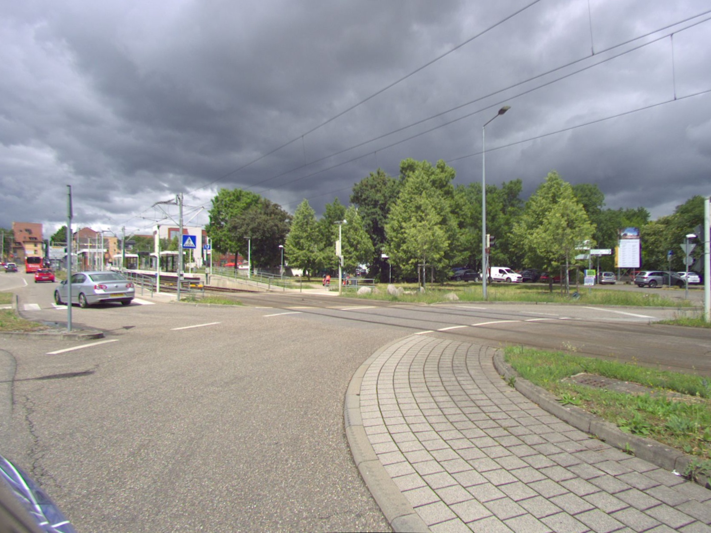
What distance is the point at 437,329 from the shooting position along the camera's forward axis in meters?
10.8

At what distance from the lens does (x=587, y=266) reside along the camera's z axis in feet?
94.3

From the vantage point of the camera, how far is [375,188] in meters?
47.0

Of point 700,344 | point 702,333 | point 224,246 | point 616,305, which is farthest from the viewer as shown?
point 224,246

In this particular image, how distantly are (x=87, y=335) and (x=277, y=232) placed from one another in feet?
145

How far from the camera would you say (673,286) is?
140 feet

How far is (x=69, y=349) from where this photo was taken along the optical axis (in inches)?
353

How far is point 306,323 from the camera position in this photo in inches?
477

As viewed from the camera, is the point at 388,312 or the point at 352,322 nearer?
the point at 352,322

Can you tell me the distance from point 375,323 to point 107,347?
639cm

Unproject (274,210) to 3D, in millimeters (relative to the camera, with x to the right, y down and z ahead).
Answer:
(-10337, -7037, 57528)

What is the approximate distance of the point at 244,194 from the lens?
215ft

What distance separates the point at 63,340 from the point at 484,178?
17.2 m

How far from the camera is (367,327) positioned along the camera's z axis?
11.1 m

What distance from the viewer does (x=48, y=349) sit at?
897 cm

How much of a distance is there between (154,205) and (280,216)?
19348mm

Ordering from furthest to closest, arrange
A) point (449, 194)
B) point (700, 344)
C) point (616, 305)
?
point (449, 194), point (616, 305), point (700, 344)

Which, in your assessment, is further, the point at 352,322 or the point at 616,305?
the point at 616,305

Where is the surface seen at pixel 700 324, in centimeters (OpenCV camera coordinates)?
(875, 142, 1088)

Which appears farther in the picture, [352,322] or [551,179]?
[551,179]

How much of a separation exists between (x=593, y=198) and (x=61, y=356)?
51410 mm

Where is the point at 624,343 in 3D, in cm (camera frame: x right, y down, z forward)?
(523, 146, 840)

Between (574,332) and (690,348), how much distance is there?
2.58 metres
